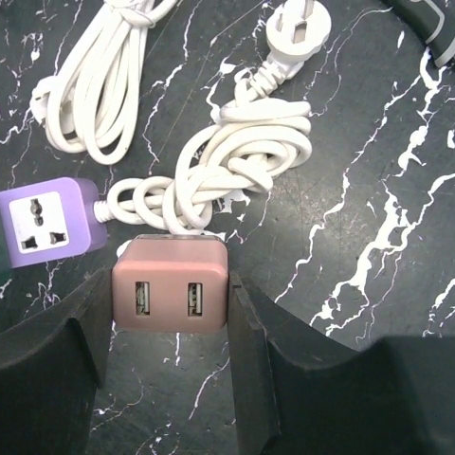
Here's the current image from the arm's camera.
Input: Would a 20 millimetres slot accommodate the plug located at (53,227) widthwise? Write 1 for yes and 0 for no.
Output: 0
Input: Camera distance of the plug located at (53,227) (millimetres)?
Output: 253
